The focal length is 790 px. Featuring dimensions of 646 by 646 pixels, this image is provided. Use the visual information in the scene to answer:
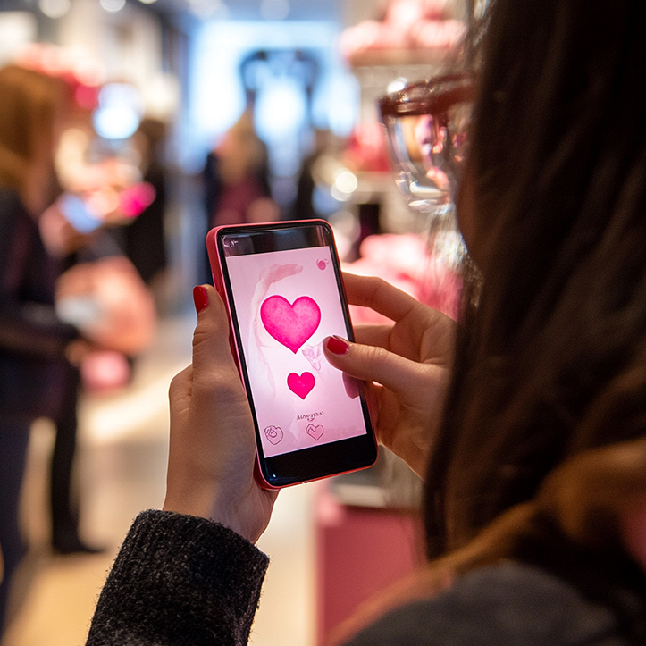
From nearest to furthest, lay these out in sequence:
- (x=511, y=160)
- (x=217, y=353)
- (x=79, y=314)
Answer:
(x=511, y=160) < (x=217, y=353) < (x=79, y=314)

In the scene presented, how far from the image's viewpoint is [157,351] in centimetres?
602

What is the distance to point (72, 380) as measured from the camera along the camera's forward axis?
8.86 feet

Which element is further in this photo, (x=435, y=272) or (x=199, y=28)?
(x=199, y=28)

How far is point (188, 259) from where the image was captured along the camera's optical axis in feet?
29.3

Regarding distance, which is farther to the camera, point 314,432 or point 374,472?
point 374,472

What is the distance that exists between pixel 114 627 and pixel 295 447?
0.25 m

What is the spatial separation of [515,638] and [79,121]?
8.70 feet

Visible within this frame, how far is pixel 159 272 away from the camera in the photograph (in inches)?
205

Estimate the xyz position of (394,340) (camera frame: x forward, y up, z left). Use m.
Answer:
(0.83, -0.02, -0.08)

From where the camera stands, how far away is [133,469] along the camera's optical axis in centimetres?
354

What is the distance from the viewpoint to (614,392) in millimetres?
364

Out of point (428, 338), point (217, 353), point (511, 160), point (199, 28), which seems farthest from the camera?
point (199, 28)

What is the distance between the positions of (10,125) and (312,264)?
4.65ft

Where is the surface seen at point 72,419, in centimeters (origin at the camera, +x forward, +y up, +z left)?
(269, -33, 86)

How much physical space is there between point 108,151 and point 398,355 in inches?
128

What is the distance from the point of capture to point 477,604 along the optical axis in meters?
0.36

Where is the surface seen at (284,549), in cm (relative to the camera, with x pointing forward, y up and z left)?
(284, -82, 14)

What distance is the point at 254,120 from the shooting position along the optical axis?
6533mm

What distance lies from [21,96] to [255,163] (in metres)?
4.04

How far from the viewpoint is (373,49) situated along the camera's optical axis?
208 cm

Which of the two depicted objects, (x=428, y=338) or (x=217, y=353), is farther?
(x=428, y=338)

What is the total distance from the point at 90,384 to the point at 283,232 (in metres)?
4.04
